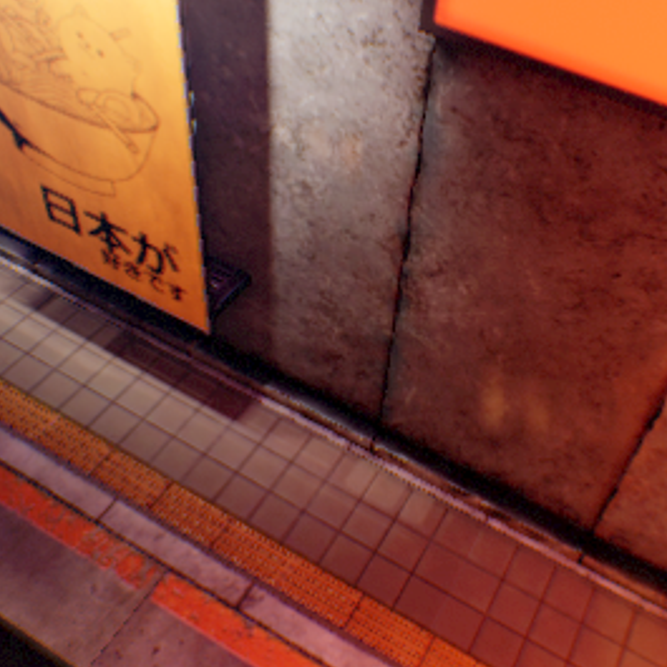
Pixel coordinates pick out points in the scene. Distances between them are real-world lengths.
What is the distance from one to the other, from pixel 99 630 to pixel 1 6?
4.45 metres

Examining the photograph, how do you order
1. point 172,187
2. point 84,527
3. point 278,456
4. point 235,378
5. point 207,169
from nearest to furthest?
point 172,187 → point 207,169 → point 84,527 → point 278,456 → point 235,378

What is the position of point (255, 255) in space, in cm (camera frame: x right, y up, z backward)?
(-61, 67, -667)

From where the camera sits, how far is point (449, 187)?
5.07 m

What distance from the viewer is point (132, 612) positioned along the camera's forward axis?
6480 mm

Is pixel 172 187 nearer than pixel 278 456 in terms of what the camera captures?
Yes

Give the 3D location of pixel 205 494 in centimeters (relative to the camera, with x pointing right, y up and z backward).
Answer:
(-104, -132, -711)

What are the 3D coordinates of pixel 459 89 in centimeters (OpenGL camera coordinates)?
(75, 144, -454)

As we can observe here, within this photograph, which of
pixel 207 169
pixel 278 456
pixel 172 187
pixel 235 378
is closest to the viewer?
pixel 172 187

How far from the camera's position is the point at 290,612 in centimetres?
648

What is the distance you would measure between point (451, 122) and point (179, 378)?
4.17 meters

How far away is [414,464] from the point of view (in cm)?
718

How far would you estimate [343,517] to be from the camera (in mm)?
7001

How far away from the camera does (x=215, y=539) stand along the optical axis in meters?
6.84

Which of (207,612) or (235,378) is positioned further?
(235,378)

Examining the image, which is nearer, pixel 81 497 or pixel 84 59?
pixel 84 59

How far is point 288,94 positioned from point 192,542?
12.1 ft

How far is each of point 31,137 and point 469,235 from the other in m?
3.31

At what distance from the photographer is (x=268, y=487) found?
717 centimetres

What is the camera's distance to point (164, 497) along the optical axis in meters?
7.08

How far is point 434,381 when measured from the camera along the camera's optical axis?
6462 mm

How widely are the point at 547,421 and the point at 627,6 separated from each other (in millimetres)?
3327

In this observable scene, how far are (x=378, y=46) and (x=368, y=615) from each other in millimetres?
4267
